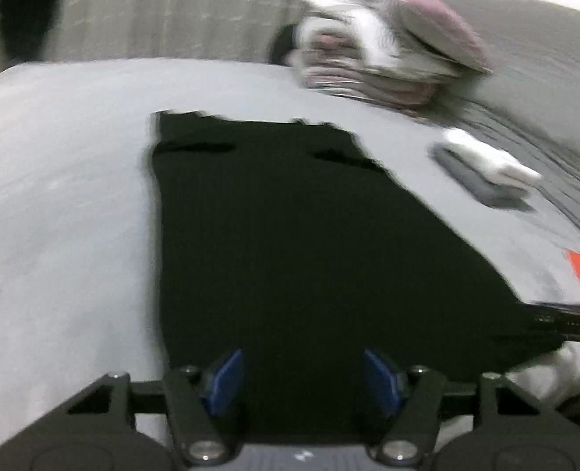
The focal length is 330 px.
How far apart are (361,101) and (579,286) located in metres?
0.901

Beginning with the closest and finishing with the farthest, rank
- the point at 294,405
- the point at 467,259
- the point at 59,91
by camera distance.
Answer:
the point at 294,405 → the point at 467,259 → the point at 59,91

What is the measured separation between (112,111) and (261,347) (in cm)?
57.1

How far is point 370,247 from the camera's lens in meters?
0.316

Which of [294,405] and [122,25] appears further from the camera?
[122,25]

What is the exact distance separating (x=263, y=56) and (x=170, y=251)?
8.004 ft

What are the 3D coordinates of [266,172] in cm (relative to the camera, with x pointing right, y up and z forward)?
(-3.0, 7.9, 41.0)

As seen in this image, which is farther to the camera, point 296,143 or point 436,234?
point 296,143

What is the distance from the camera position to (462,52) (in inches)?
32.66

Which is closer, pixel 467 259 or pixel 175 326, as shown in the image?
pixel 175 326

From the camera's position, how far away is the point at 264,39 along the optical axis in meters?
2.186

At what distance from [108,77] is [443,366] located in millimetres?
1106

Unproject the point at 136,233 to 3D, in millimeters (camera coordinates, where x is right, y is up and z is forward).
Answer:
(-133, 5, 267)

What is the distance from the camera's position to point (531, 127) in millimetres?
699

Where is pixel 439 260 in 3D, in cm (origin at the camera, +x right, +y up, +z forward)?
(15.7, -2.3, 32.4)

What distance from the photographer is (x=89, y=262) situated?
22.7 cm

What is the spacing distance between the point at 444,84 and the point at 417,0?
1.267 feet

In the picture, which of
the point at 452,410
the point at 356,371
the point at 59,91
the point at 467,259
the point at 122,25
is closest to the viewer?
the point at 452,410

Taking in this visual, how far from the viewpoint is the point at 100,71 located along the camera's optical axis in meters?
0.928

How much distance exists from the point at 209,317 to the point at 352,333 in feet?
0.326

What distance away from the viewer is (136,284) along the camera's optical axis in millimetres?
220

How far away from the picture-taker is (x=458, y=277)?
1.000 ft

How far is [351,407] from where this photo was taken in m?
0.174
